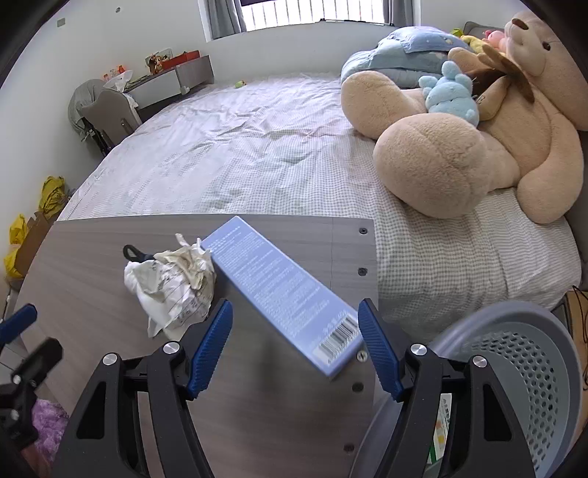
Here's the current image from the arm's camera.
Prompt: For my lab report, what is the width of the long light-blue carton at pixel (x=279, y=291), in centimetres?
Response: Approximately 4.4cm

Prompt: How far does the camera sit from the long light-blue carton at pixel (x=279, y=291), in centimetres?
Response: Approximately 15.4cm

